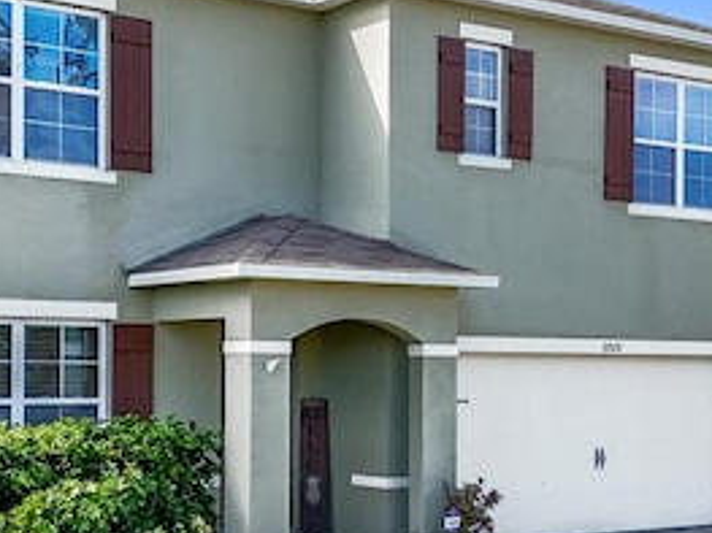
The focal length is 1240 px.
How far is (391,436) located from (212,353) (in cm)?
190

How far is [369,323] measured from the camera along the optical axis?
1165 cm

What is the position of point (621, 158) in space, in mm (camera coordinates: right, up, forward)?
(2911, 1199, 14106)

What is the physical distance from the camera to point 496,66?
1320cm

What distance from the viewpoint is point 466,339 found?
41.4 feet

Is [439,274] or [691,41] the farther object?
[691,41]

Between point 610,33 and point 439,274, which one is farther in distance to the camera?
point 610,33

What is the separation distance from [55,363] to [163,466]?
1859 millimetres

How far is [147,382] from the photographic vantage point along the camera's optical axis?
459 inches

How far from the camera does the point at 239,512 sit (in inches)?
413

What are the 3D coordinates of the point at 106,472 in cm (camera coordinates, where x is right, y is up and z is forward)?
(-200, -165, 982)

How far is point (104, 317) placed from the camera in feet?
37.8

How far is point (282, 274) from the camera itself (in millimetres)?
10535

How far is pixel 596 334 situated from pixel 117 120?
5.72 meters

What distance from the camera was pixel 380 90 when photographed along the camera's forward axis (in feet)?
40.5

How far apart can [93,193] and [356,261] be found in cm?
256

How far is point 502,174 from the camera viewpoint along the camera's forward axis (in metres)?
13.1

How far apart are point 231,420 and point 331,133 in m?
3.64

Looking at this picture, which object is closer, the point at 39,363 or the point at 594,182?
the point at 39,363

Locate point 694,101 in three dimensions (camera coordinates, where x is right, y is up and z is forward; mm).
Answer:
(3911, 1925, 14923)

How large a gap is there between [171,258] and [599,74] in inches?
211
